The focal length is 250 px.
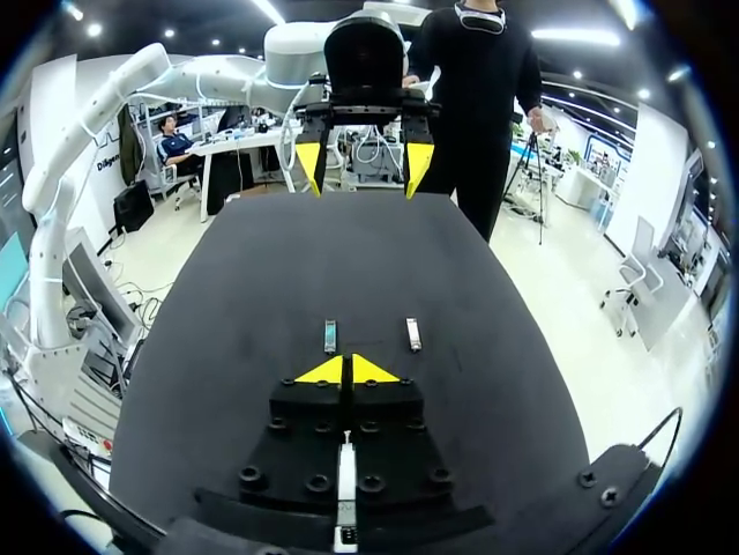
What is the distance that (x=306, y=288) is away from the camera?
0.394 metres

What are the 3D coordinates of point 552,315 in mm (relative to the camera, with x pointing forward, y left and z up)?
(1292, -1389, -319)

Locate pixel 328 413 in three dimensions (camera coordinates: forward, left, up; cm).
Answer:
(7.1, 0.9, -4.7)

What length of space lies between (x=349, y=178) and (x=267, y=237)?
2.171 metres

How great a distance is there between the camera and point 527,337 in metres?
0.308

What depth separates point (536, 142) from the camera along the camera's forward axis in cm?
155.4

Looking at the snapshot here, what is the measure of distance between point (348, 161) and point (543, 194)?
2.446m

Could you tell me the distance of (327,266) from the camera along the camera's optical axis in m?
0.434

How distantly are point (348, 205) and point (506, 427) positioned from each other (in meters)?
0.569

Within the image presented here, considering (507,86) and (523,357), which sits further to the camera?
(507,86)

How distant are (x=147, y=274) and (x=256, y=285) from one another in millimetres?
1964

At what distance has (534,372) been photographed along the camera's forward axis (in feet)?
0.854

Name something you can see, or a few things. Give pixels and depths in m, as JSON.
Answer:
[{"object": "modules", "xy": [330, 335], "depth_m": 0.321}]

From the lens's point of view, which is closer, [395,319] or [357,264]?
[395,319]

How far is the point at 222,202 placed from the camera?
2.141 meters

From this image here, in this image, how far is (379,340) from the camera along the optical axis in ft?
1.053

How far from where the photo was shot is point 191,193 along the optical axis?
268.0 centimetres

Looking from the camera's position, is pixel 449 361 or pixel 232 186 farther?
pixel 232 186
